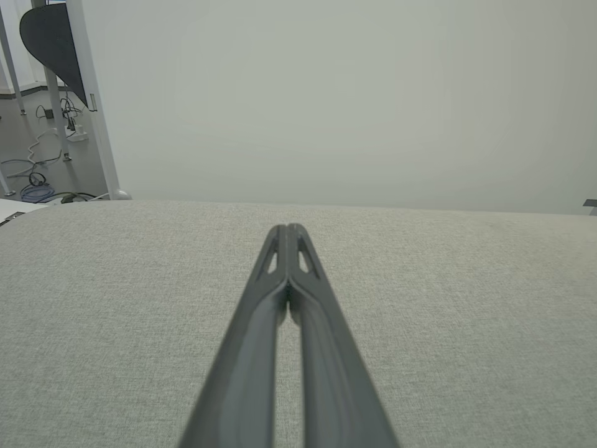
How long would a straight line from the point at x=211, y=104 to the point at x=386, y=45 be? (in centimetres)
34.7

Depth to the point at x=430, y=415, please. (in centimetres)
21.4

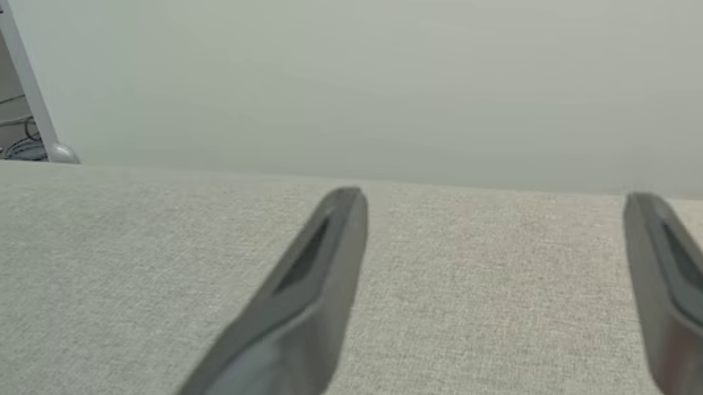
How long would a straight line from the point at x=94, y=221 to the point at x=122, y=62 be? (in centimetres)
40.2

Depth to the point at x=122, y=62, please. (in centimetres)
82.6

